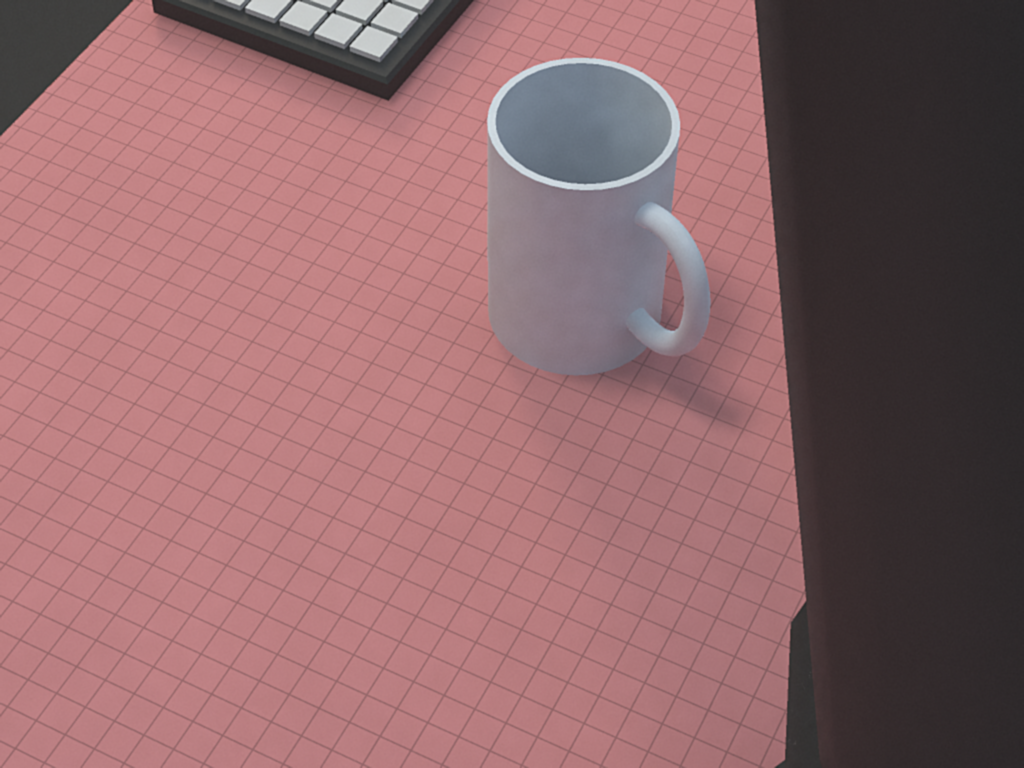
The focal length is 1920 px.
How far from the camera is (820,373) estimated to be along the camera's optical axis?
371 millimetres

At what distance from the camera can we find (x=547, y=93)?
751mm

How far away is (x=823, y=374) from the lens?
14.58 inches

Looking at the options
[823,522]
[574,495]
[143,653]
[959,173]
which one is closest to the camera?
[959,173]

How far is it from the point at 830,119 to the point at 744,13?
0.63 metres

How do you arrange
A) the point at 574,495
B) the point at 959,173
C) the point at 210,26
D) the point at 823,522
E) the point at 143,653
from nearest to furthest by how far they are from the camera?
the point at 959,173 < the point at 823,522 < the point at 143,653 < the point at 574,495 < the point at 210,26

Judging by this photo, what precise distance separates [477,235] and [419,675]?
0.22 m

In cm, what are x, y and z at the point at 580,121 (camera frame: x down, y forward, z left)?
(-10.5, 76.6, -2.7)

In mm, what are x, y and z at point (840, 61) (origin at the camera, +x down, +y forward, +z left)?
(-51, 303, -52)

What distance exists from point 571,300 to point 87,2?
1.24 m

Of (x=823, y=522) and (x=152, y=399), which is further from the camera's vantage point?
(x=152, y=399)

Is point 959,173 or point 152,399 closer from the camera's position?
point 959,173

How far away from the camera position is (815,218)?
33.8cm

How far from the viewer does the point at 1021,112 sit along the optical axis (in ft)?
0.97

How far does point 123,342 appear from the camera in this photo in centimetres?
79.0

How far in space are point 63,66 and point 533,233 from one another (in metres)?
1.18

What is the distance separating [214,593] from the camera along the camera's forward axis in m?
0.71

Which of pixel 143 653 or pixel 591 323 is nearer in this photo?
pixel 143 653

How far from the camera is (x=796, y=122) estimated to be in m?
0.33

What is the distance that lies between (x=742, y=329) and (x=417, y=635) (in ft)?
0.65

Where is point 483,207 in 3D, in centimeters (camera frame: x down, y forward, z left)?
(-7.7, 84.0, 1.2)

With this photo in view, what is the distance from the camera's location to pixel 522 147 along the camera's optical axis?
2.511ft

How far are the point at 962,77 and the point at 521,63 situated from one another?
621mm
